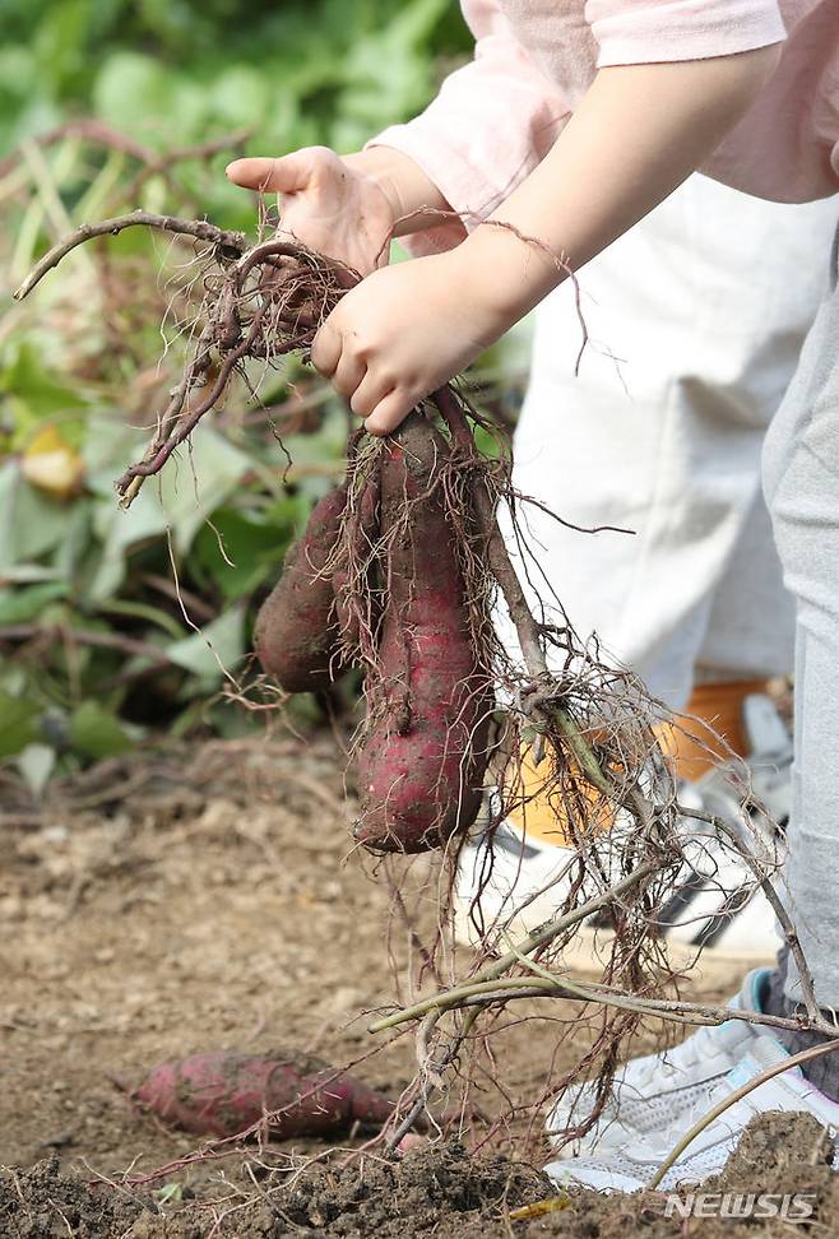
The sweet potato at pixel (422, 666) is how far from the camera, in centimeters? 92.3cm
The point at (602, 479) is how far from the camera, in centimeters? 125.5cm
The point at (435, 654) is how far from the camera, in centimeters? 92.3cm
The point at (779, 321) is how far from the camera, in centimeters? 124.2cm
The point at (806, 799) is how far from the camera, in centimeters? 96.3cm
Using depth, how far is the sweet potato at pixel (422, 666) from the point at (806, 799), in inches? 6.6in
